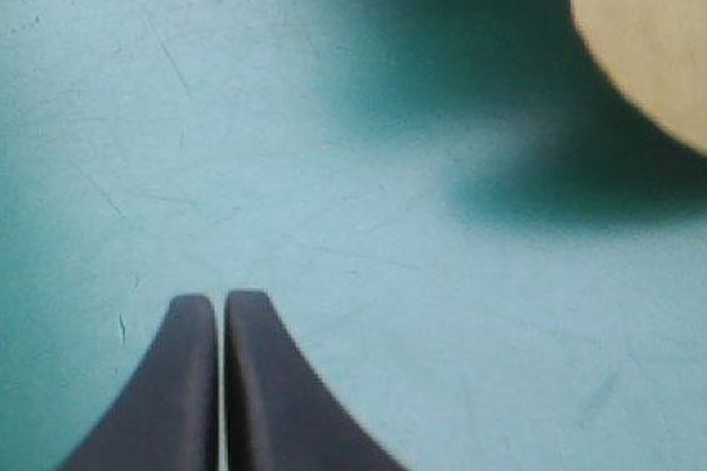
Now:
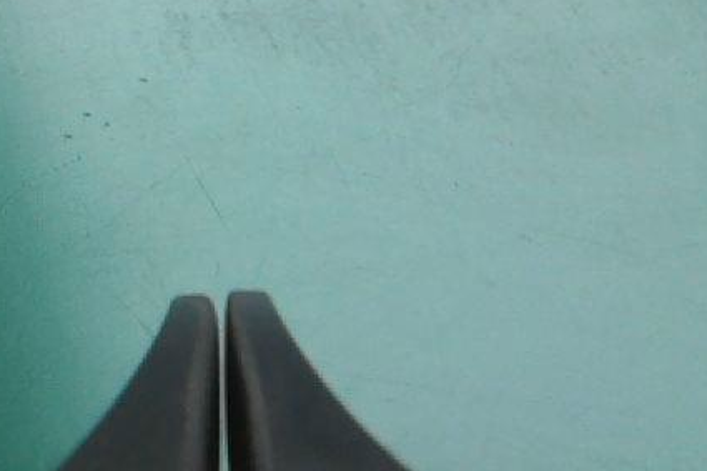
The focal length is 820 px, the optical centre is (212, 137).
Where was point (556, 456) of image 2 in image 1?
[512, 329]
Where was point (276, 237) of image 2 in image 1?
[244, 108]
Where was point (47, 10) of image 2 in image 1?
out of view
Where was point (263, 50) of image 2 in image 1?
out of view
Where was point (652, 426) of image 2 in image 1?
[609, 303]
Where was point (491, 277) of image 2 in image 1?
[460, 154]
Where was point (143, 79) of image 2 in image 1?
out of view
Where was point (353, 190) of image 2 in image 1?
[325, 63]
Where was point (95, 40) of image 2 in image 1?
out of view
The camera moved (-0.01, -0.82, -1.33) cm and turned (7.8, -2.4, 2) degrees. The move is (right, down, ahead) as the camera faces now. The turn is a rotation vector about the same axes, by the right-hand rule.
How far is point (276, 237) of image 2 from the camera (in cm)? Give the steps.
Same point in image 1: (244, 108)
Lens distortion: small
Without the rotation = (244, 108) rotated by (-7.8, 2.4, -2) degrees = (280, 218)
Parallax in y = 218 − 237 = -19 px
Pixels from centre = 218 − 137 = 81 px
Depth = (focal length × move down − pixels from centre × move ahead) / parallax = (820 × (-0.82) − 81 × (-1.33)) / (-19) = (-672.4 − (-107.73)) / (-19) = -564.67 / (-19) = 29.7 cm
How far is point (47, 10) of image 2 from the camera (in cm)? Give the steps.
Same point in image 1: out of view, so can't triangulate
Depth by eye ≈ 38.5 cm
